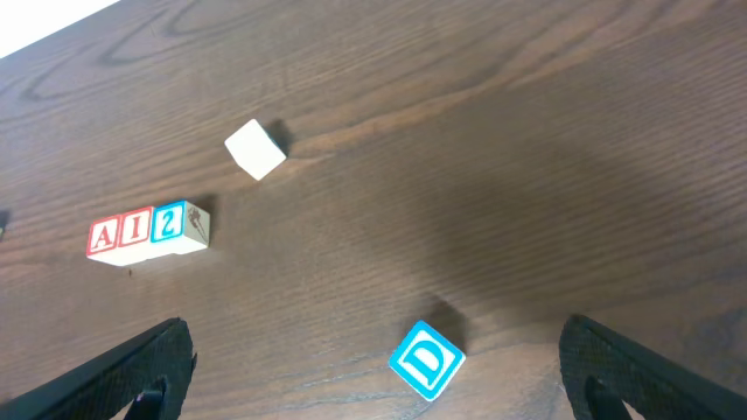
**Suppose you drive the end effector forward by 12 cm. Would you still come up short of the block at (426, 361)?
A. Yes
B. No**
B

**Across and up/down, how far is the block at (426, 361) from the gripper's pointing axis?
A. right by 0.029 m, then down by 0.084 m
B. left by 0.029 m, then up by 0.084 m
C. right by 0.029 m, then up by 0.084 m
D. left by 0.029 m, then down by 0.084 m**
A

